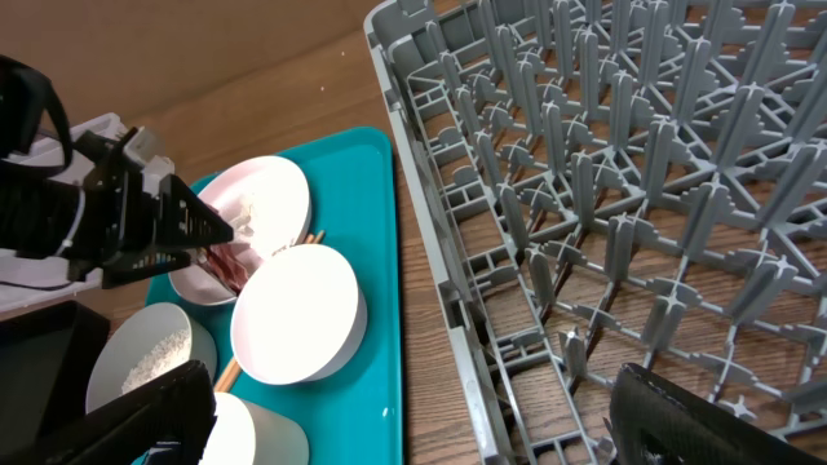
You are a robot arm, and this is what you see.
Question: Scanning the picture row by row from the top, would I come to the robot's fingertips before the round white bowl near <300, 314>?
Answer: no

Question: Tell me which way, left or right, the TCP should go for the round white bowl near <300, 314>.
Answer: left

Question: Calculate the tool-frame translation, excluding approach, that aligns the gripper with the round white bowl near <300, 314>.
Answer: left: 0.101 m, down: 0.157 m

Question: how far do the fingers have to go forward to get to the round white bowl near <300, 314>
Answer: 0.243 m

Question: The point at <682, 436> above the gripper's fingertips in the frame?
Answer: no

